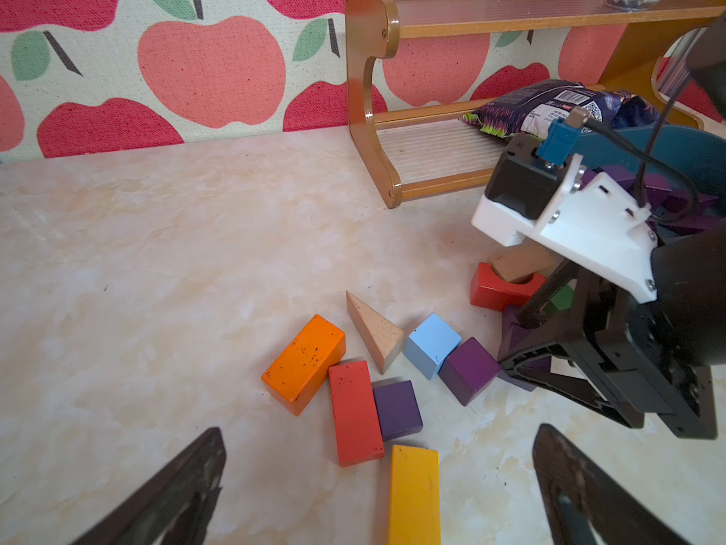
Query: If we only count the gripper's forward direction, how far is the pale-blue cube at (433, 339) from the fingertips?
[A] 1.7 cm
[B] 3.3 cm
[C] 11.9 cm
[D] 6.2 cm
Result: C
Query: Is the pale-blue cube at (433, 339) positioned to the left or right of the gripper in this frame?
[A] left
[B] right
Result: B
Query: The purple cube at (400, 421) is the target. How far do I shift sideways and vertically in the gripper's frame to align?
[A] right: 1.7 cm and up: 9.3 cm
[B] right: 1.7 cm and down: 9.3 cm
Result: B
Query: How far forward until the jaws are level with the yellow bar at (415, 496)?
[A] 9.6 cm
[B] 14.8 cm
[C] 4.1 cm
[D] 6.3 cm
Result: C
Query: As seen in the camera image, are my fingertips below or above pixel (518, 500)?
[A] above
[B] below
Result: A
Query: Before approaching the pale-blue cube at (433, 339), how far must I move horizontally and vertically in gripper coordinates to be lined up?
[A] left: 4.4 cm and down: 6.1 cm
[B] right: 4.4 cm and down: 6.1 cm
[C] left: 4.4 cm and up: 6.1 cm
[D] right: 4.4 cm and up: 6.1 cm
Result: B
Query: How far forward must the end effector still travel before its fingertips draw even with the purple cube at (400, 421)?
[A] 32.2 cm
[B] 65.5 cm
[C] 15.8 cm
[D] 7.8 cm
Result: D
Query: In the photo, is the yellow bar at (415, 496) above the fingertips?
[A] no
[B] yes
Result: A
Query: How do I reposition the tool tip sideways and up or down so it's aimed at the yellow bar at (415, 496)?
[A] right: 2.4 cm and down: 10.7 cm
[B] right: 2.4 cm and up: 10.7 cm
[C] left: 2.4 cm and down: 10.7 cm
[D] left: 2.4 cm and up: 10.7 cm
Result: A
